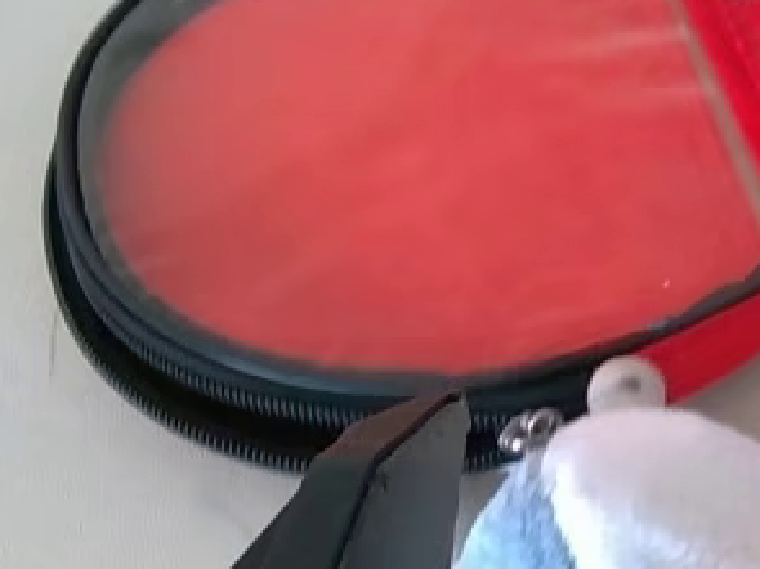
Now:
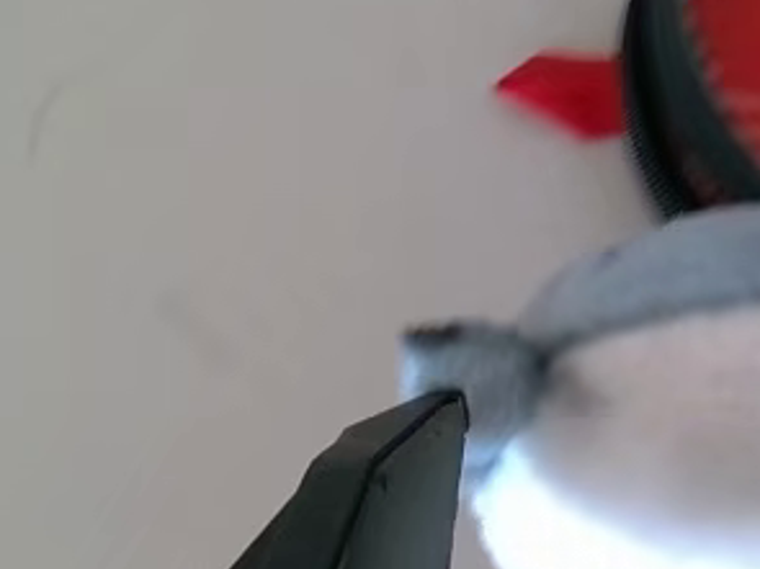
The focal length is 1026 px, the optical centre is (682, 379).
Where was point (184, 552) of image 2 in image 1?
out of view
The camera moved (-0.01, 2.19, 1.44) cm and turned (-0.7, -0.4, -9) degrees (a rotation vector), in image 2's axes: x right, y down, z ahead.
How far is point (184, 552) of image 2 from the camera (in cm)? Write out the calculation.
Match in image 1: out of view, so can't triangulate
Depth by eye: about 17.3 cm
